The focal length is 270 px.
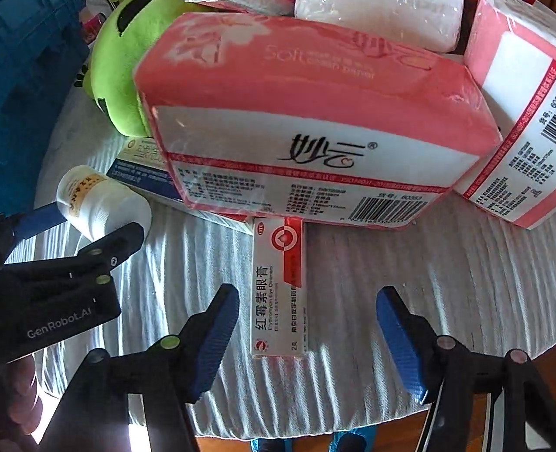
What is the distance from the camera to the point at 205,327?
8.5 centimetres

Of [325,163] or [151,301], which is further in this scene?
[151,301]

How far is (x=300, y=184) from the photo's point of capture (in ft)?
0.301

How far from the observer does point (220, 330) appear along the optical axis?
3.61 inches

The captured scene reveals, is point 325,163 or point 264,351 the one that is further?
point 264,351

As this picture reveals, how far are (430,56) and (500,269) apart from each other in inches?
4.87

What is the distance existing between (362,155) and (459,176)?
0.040 metres

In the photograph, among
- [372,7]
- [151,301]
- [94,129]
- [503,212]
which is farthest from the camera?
[94,129]

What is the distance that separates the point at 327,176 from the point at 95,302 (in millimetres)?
113

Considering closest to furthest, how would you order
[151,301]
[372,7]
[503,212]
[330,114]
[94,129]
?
[330,114]
[372,7]
[503,212]
[151,301]
[94,129]

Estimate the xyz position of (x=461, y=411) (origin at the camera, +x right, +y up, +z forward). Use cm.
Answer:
(4.3, -4.6, 4.2)

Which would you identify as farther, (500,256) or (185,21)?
(500,256)

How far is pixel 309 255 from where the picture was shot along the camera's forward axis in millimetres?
145

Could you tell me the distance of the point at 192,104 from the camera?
63mm

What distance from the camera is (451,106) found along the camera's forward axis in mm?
63

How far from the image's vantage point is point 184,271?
0.159 m

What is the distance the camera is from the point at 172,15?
0.385 ft

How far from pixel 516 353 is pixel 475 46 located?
11.6cm

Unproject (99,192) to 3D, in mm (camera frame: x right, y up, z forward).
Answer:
(-116, 20, 144)

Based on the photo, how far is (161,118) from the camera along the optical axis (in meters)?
0.067

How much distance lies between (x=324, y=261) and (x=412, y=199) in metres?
0.063

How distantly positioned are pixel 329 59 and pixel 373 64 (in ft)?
0.046

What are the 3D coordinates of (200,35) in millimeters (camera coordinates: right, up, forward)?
(-25, 57, 63)
